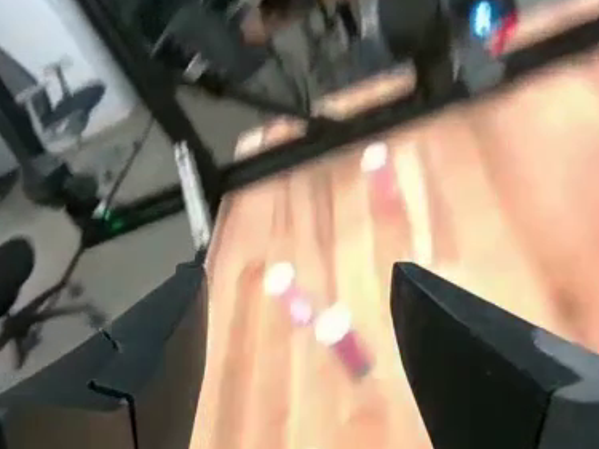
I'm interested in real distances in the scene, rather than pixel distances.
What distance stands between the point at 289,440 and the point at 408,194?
24.6 cm

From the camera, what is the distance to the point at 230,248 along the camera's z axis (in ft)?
1.863

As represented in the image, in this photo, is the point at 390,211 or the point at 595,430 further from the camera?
the point at 390,211

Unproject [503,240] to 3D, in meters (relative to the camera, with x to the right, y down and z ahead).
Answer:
(0.160, 0.012, 0.424)

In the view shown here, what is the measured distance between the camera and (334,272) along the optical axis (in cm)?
47.3

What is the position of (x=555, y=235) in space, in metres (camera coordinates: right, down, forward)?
(0.192, 0.008, 0.408)

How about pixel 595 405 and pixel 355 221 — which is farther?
pixel 355 221

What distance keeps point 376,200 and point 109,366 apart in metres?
0.464

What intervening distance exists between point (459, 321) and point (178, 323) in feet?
0.139

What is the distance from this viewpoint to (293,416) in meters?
0.395

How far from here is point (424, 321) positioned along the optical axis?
0.092 metres

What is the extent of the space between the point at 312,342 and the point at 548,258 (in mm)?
189

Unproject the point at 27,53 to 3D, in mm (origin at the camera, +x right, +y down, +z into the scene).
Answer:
(-1992, -1252, 3621)

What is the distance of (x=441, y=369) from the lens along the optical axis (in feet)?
0.284

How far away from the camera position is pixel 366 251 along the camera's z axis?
472mm

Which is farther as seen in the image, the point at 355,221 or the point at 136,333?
the point at 355,221

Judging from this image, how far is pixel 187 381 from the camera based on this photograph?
86 millimetres

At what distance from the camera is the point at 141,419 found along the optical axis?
0.063 meters

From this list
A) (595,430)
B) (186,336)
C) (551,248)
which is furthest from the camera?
(551,248)

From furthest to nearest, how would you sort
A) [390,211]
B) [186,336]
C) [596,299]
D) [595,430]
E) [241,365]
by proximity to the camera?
1. [390,211]
2. [241,365]
3. [596,299]
4. [186,336]
5. [595,430]

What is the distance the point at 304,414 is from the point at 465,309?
1.094ft

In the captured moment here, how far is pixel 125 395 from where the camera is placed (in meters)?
0.060
